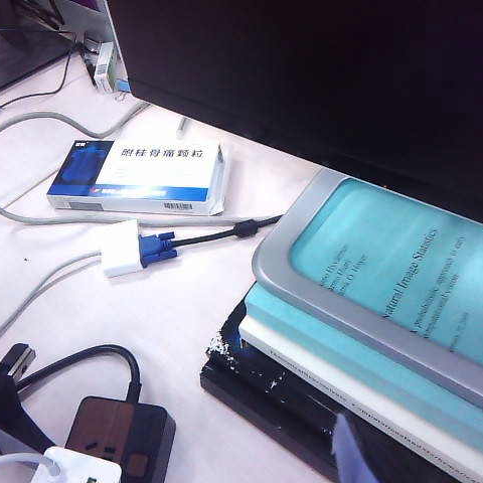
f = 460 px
Operator: Is the medicine box @ column 139, row 178 rightward of where the gripper currently is?
Robot: no
Operator: What advance is still needed to bring the fingertips level with the medicine box @ column 139, row 178?
Robot: ~0.421 m
Operator: Could you tell me how far to the left or right the charger @ column 85, row 467 is from the fingers?
Robot: left 0.060 m
Operator: How far is the charger @ column 85, row 467 from where the picture was taken?
Robot: ~0.255 m
